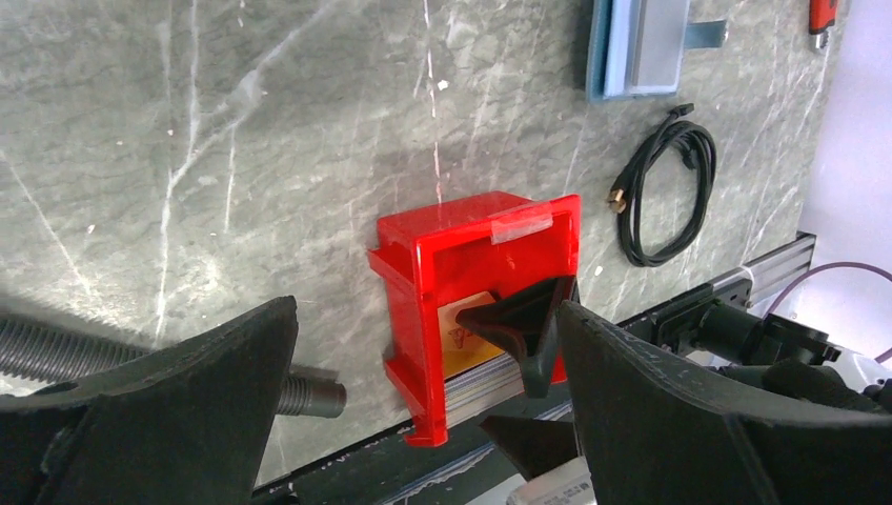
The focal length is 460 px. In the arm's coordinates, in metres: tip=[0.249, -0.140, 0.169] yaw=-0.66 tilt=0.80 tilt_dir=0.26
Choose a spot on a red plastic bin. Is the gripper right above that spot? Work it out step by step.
Red plastic bin: at (444, 244)
Spot straight below the gripper: (298, 222)
Error right in the image ≈ 0.057 m
Error up in the image ≈ -0.003 m
Image right, in the arm's axes = (cos(yaw), sin(yaw)) = (cos(-0.66), sin(-0.66)) = (0.790, -0.613)
Image up, in the arm's axes = (-sin(yaw), cos(yaw)) = (0.613, 0.790)
Move = error right × image right + error up × image up = 0.057 × (0.790, -0.613) + (-0.003) × (0.613, 0.790) = (0.043, -0.037) m
Target = tip + move = (0.249, -0.140) + (0.043, -0.037) = (0.292, -0.177) m
Length of the move = √(0.043² + (-0.037)²) = 0.057 m
Lined up (within 0.02 m)? 0.057 ≥ 0.02, so no
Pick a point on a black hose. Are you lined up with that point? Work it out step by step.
Black hose: at (47, 355)
Spot straight below the gripper: (298, 222)
Error right in the image ≈ -0.129 m
Error up in the image ≈ -0.051 m
Image right, in the arm's axes = (cos(yaw), sin(yaw)) = (cos(-0.66), sin(-0.66)) = (0.790, -0.613)
Image up, in the arm's axes = (-sin(yaw), cos(yaw)) = (0.613, 0.790)
Move = error right × image right + error up × image up = -0.129 × (0.790, -0.613) + (-0.051) × (0.613, 0.790) = (-0.133, 0.039) m
Target = tip + move = (0.249, -0.140) + (-0.133, 0.039) = (0.116, -0.101) m
Length of the move = √((-0.133)² + 0.039²) = 0.139 m
Lined up (within 0.02 m)? 0.139 ≥ 0.02, so no
